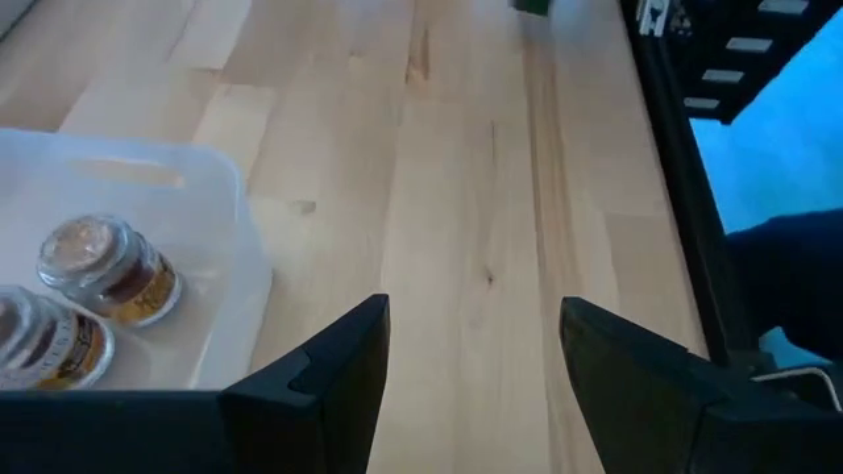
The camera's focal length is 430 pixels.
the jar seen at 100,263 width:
40 millimetres.
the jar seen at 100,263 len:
64 millimetres.
